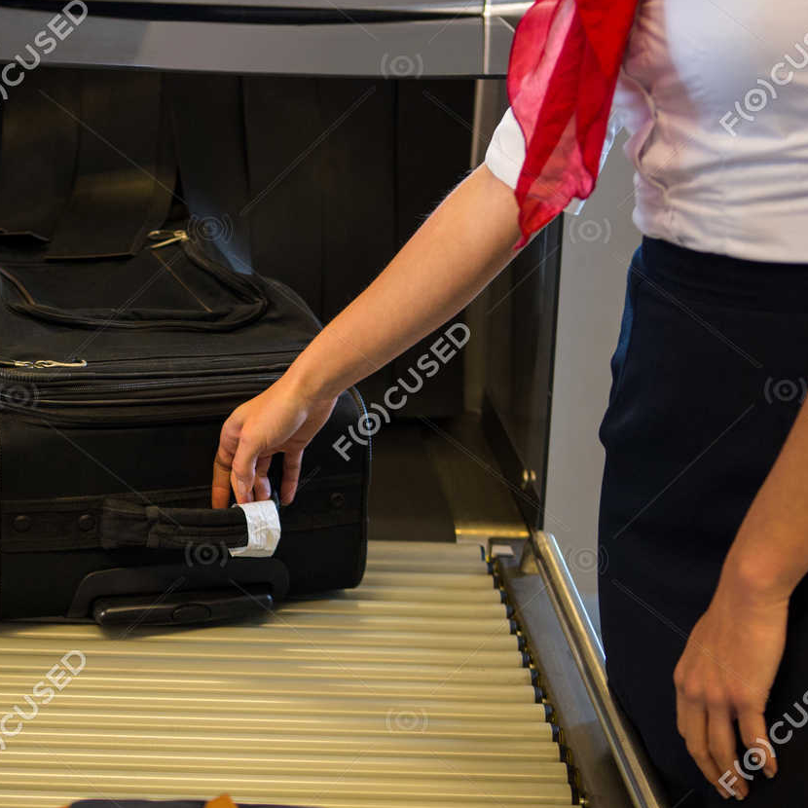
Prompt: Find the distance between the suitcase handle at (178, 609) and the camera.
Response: roughly 2.02 meters

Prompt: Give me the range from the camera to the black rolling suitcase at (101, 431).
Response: roughly 1.97 meters

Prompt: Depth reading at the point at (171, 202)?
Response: roughly 2.46 meters

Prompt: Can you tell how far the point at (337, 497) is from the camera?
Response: roughly 2.05 meters

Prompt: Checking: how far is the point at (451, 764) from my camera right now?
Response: roughly 1.82 meters

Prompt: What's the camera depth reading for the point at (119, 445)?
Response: roughly 1.98 meters

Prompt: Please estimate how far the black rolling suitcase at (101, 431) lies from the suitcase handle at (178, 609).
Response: roughly 0.19 meters

